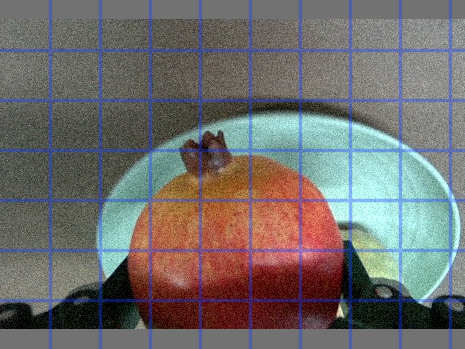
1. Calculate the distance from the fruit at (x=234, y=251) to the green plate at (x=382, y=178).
~13.1 centimetres
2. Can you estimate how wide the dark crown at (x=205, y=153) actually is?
~1.6 centimetres
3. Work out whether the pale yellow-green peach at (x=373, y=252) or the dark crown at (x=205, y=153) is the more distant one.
the pale yellow-green peach
